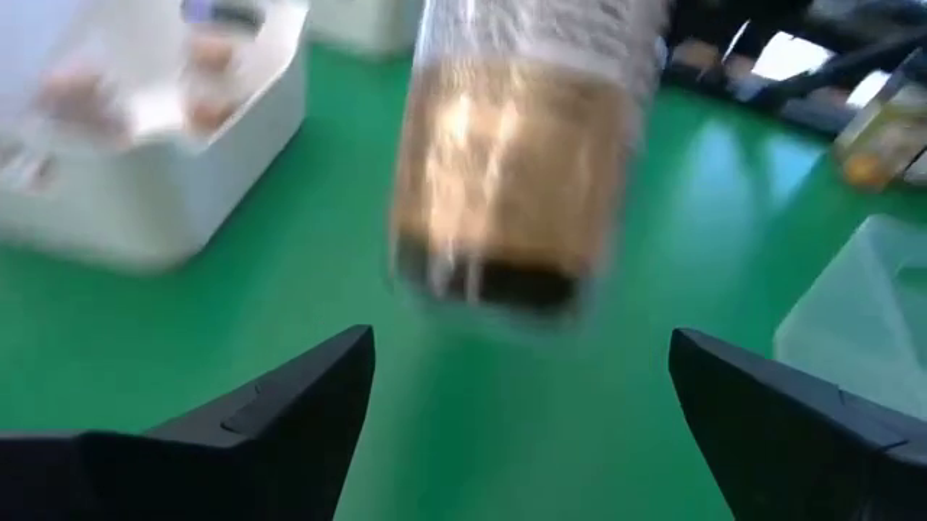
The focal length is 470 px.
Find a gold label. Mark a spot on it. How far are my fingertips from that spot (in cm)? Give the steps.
Where the fingertips would meet: at (511, 347), depth ≈ 11.0 cm
Gold label: at (510, 175), depth ≈ 9.5 cm
Ahead = object depth - fingertip depth = 9.5 - 11.0 = -1.5 cm
Right of the fingertips ≈ -0.1 cm
Down from the fingertips ≈ -3.7 cm
Distance = √(ahead² + right² + down²) = √((-1.5)² + (-0.1)² + (-3.7)²) = 4.0 cm
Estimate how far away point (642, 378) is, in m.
0.256
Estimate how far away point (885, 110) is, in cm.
42.7
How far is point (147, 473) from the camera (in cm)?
4.3
